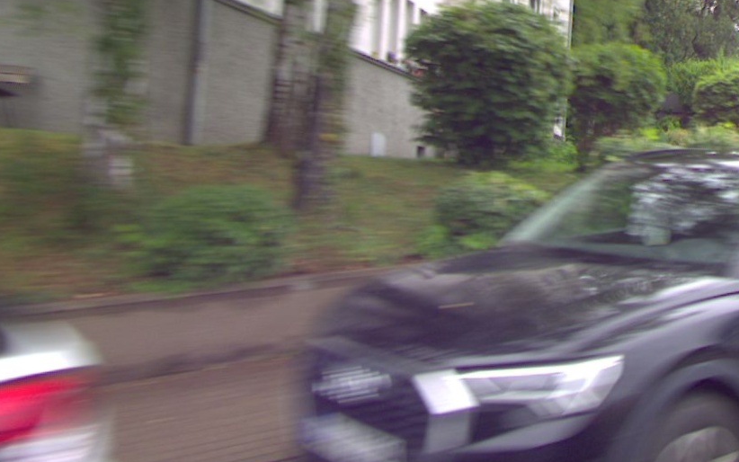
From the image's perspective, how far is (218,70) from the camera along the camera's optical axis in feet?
37.5

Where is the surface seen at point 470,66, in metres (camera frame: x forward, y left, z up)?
(10.07, -1.15, 1.81)

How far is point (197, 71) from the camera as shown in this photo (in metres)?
10.9

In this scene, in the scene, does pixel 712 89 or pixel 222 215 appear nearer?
pixel 222 215

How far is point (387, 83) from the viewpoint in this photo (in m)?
16.5

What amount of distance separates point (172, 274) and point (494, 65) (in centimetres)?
543

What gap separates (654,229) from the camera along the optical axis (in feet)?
13.8

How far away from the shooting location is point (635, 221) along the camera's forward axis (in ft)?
16.4

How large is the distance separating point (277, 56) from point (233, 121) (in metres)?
2.92

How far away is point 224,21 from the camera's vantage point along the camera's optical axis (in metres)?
11.5

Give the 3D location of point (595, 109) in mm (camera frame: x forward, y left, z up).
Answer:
(11390, -2958, 1531)

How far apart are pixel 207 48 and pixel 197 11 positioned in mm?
493

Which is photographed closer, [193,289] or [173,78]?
[193,289]

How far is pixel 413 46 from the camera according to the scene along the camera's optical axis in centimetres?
1064

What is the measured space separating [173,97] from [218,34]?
1.11 meters

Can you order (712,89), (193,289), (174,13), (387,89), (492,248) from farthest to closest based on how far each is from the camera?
(387,89)
(712,89)
(174,13)
(193,289)
(492,248)

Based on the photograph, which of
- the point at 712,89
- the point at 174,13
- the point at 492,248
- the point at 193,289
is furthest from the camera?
the point at 712,89

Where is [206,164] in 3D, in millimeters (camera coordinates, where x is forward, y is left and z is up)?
(8573, 1441, 607)

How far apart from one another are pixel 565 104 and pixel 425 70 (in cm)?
172

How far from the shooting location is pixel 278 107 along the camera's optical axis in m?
9.11

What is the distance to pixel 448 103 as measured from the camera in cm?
1026

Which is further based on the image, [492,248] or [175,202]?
[175,202]

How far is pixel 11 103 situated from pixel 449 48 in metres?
5.28
